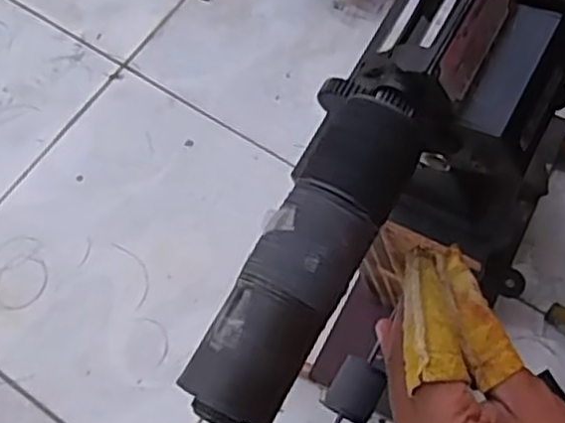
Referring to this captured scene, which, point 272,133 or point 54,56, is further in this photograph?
point 54,56

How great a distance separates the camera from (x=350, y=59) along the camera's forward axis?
1.001m

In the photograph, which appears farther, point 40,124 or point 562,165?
point 40,124

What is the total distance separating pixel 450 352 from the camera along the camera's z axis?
0.314 metres

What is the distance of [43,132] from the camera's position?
1.037 metres

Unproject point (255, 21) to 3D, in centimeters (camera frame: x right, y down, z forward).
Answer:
(-3.8, -27.6, 104.4)

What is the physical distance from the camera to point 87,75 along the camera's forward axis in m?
1.058

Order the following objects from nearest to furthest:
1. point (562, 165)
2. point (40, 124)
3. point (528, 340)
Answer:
point (528, 340)
point (562, 165)
point (40, 124)

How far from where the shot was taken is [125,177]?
3.242 feet

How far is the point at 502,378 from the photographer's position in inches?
12.63

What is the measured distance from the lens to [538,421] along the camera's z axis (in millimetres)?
309

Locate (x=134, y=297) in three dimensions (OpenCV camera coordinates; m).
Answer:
(-0.175, 0.104, 0.928)

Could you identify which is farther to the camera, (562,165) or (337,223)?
(562,165)

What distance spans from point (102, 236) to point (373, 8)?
48.1 cm

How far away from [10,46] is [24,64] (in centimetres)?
4.3

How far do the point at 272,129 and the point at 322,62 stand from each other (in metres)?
0.126

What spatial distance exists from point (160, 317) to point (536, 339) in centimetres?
45.1

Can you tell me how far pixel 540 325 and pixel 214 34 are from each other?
0.607 m

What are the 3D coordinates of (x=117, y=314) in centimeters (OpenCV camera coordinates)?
(-19.4, 12.3, 92.4)

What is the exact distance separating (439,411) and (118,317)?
0.673 metres

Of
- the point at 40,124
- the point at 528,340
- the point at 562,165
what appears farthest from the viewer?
the point at 40,124

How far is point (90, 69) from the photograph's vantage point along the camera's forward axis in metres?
1.062

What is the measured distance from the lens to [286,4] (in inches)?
40.83
